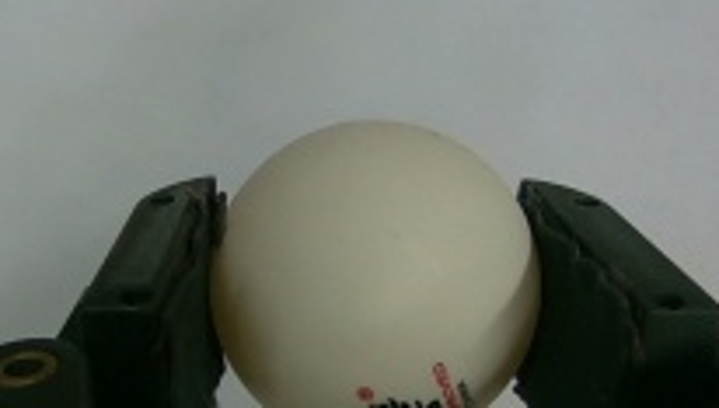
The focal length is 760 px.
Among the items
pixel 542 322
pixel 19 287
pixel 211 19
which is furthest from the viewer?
pixel 211 19

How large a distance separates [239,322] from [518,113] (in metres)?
0.171

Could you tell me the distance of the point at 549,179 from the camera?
9.29 inches

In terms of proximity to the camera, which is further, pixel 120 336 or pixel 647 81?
pixel 647 81

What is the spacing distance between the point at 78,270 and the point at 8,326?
0.078 feet

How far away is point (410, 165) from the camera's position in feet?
0.291

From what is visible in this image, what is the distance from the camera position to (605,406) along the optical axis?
75mm

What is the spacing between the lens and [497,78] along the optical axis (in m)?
0.244

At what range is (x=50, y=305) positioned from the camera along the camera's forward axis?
20.3cm

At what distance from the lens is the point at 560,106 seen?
9.60 inches

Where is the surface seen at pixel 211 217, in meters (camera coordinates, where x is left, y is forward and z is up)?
(0.019, 0.096, -0.002)

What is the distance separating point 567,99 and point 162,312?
7.69 inches

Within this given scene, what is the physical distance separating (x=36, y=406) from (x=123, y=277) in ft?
0.061

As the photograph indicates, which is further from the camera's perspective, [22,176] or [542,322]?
[22,176]

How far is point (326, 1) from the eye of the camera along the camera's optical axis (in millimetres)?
245

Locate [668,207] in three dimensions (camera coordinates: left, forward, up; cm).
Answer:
(-9.3, 23.8, -0.1)

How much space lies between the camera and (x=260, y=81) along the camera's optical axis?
233 mm

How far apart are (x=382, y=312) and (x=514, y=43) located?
7.35 inches

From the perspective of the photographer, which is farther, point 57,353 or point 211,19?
point 211,19

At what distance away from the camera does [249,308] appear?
87 millimetres

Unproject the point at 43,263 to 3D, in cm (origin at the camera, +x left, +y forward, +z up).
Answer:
(8.9, 20.7, -1.7)

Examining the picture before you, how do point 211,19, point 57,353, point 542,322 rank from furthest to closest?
point 211,19 → point 542,322 → point 57,353

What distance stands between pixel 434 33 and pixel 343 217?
17.4 cm
